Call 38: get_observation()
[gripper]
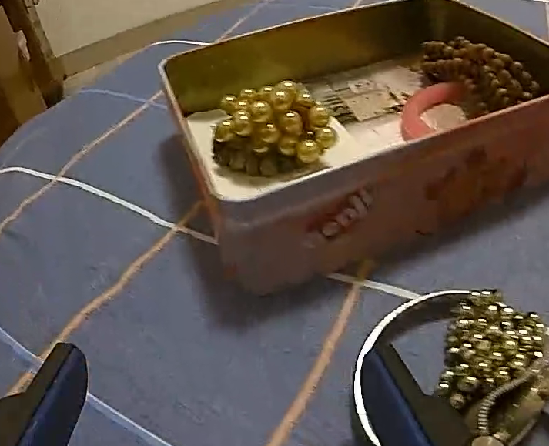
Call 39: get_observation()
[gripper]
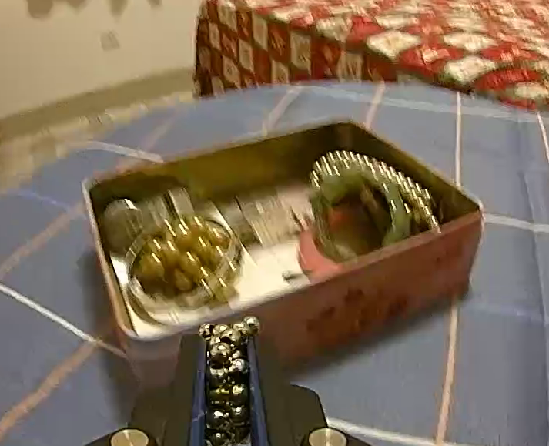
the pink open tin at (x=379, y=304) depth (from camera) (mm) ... 231
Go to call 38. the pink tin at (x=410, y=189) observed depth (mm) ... 175
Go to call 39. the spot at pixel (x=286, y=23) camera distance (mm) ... 1016
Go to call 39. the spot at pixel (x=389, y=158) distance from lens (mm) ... 316
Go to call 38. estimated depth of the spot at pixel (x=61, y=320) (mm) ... 175
